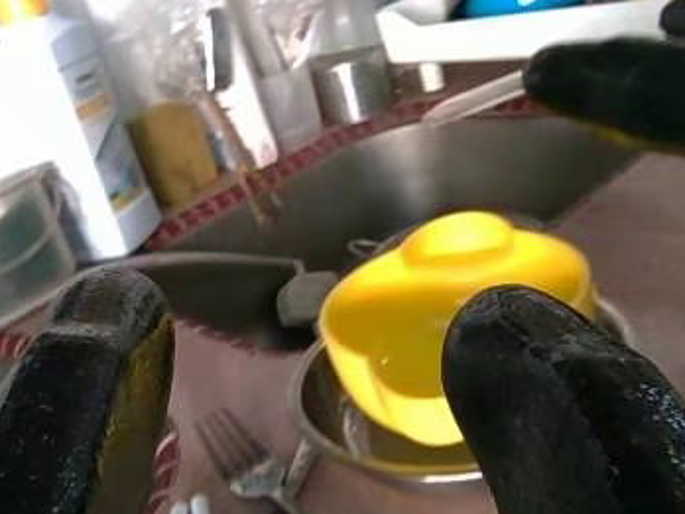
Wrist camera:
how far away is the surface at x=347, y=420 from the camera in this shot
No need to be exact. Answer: 35 cm
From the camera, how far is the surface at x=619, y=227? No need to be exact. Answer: 49 cm
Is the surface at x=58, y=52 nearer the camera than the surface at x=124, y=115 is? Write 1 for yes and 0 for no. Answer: 1
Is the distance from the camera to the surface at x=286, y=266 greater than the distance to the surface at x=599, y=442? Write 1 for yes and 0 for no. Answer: 1
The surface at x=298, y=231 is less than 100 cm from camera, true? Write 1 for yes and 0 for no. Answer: 1
